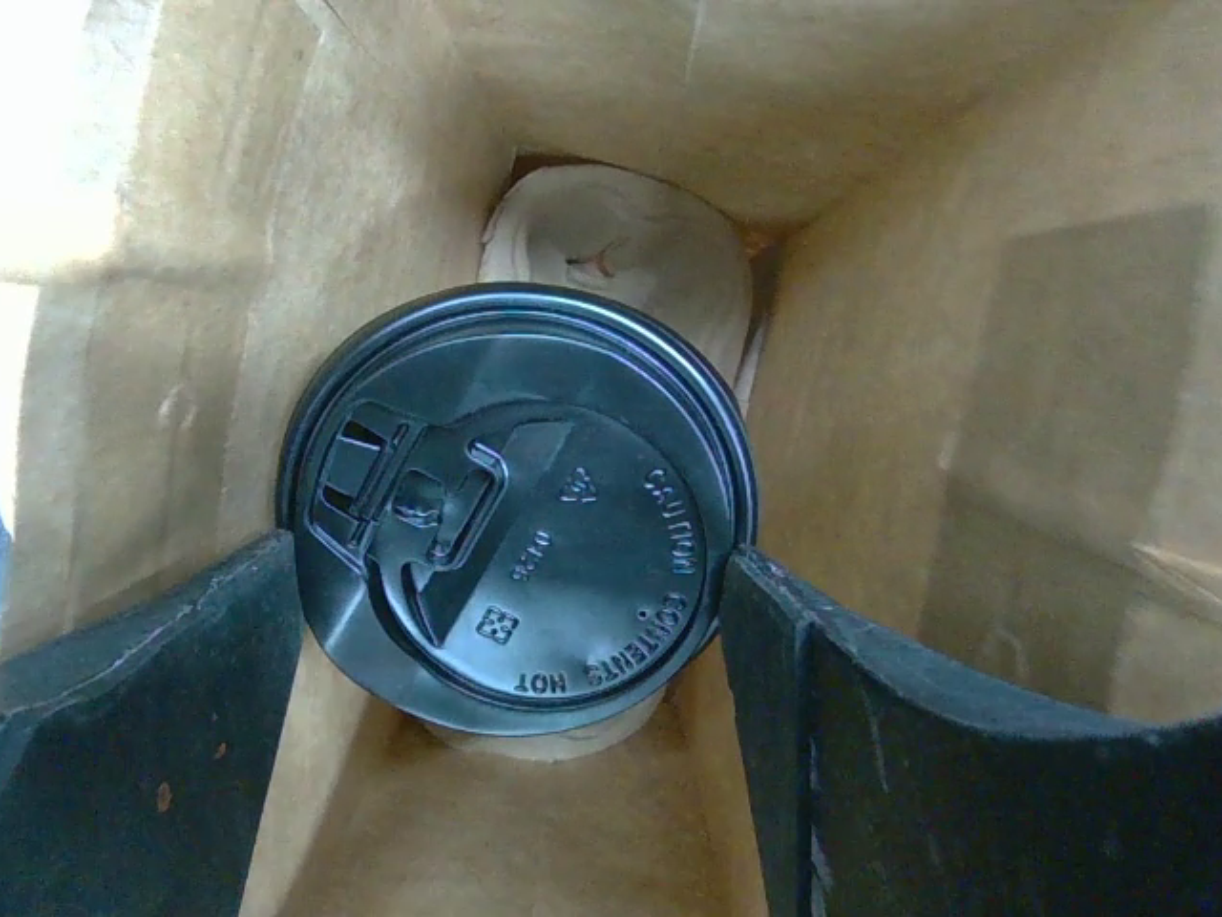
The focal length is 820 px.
What's the camera depth reading for the lid at x=514, y=495? Measure in metres. Round it. Just the number.
Answer: 0.14
To grasp the lid at x=514, y=495, what opening width is needed? Measure in metres. Round it. Just the number.
Answer: 0.08
